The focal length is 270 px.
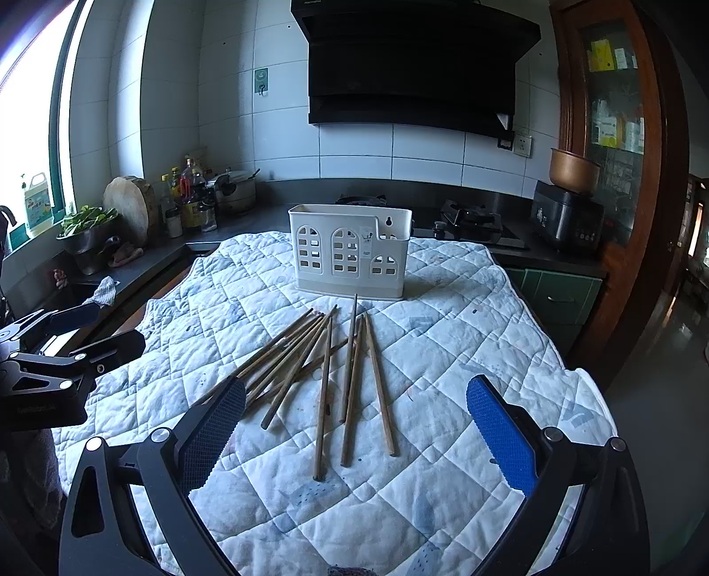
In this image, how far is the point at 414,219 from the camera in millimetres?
988

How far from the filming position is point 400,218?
43.7 centimetres

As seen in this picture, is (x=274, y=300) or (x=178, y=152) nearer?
(x=274, y=300)

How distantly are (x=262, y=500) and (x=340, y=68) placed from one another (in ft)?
4.24

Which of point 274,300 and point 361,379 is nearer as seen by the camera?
point 361,379

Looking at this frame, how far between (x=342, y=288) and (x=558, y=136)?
4.499 ft

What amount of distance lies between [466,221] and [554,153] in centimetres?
48.5

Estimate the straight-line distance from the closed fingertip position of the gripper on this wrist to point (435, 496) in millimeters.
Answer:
161

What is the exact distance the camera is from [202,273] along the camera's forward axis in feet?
1.82

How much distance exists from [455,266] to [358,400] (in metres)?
0.41

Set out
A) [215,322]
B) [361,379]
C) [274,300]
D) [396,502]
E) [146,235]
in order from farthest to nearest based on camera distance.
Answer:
[146,235], [274,300], [215,322], [361,379], [396,502]

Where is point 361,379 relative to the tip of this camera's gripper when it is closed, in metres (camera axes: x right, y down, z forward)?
(0.008, 0.055, 0.181)

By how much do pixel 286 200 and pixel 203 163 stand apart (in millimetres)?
516

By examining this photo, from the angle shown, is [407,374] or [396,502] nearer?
[396,502]

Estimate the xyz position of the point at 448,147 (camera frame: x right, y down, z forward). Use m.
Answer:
(0.428, -0.693, 1.030)

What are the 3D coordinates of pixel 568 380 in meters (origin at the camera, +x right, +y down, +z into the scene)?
(0.281, 0.103, 0.262)

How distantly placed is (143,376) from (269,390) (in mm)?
197

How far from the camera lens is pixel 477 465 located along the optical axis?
207 mm

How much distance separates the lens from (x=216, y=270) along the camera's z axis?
564mm

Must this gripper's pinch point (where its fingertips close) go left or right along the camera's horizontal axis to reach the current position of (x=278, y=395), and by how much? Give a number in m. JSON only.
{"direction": "left", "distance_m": 0.081}

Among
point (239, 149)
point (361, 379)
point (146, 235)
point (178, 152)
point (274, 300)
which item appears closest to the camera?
point (361, 379)

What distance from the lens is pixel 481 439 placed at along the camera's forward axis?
0.23m

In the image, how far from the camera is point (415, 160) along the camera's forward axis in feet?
3.56

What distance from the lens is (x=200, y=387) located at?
0.28 meters

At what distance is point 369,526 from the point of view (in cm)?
16.5

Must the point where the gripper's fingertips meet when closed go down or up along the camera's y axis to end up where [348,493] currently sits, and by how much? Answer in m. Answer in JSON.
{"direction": "down", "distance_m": 0.129}

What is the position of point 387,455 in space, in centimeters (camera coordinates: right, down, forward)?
(3.2, 14.4, 22.6)
